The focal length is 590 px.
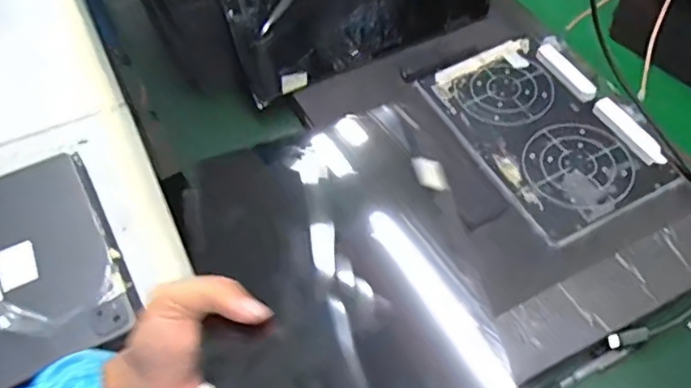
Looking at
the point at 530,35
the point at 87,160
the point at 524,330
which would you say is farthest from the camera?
the point at 87,160

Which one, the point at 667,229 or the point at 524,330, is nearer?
the point at 524,330

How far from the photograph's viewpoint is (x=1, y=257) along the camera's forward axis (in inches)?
23.24

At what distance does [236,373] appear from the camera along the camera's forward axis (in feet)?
1.074

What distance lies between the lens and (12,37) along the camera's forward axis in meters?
1.045

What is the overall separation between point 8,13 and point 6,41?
0.063m

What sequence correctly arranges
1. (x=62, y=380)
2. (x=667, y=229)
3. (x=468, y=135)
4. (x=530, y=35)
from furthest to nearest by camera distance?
(x=530, y=35) → (x=468, y=135) → (x=667, y=229) → (x=62, y=380)

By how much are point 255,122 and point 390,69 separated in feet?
0.453

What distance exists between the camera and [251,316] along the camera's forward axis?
33.4cm

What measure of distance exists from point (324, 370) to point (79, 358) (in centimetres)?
17.6

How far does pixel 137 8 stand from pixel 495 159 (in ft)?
1.572

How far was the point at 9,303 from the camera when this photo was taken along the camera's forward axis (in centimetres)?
57.1

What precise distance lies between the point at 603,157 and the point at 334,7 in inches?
10.99

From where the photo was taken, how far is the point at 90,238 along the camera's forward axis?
1.997ft

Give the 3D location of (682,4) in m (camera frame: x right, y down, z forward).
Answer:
(0.312, -0.174, 0.556)

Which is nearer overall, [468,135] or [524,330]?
[524,330]

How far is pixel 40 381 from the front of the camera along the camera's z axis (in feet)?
1.222

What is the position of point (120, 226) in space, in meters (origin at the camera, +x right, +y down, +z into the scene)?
(-0.247, 0.037, 0.652)

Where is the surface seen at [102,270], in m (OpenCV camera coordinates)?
(-0.239, 0.076, 0.581)

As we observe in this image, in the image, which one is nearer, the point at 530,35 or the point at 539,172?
the point at 539,172

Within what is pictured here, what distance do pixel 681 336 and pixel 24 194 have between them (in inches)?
25.73

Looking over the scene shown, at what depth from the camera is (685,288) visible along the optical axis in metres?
0.438

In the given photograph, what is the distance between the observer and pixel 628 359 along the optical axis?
433 mm
